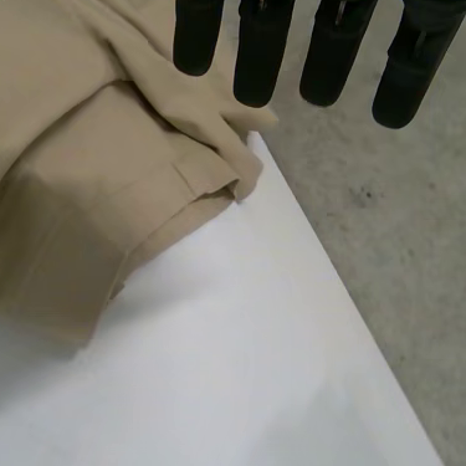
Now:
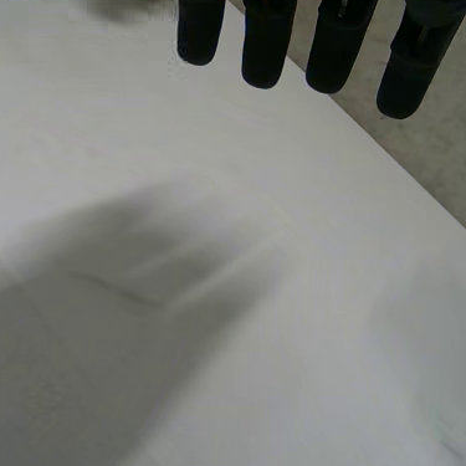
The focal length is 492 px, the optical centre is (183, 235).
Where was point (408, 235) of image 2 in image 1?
[320, 348]
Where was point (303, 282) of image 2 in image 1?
[192, 394]
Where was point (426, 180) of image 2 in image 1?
[353, 288]
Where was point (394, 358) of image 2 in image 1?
out of view
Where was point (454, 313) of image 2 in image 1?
[343, 447]
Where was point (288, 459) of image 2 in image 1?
out of view
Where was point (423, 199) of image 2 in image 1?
[345, 307]
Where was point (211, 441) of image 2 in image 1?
out of view
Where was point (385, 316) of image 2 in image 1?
[271, 445]
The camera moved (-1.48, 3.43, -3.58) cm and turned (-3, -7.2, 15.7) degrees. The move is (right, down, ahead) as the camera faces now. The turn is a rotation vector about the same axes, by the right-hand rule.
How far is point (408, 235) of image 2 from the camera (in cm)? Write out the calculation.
Match in image 1: (320, 348)
Lens distortion: small
Without the rotation = (320, 348) rotated by (3, 7.2, -15.7) degrees = (411, 275)
Disparity in y = 275 - 235 = 40 px
Pixels from centre = 275 - 235 = 40 px
Depth = (focal length * move down - pixels from centre * move ahead) / disparity = (492 * 3.43 - 40 * (-3.58)) / 40 = (1687.56 - (-143.2)) / 40 = 1830.76 / 40 = 45.8 cm
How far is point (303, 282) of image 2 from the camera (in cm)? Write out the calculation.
Match in image 1: (192, 394)
Lens distortion: small
Without the rotation = (192, 394) rotated by (3, 7.2, -15.7) degrees = (292, 352)
Disparity in y = 352 - 282 = 70 px
Pixels from centre = 352 - 235 = 117 px
Depth = (focal length * move down - pixels from centre * move ahead) / disparity = (492 * 3.43 - 117 * (-3.58)) / 70 = (1687.56 - (-418.86)) / 70 = 2106.42 / 70 = 30.1 cm
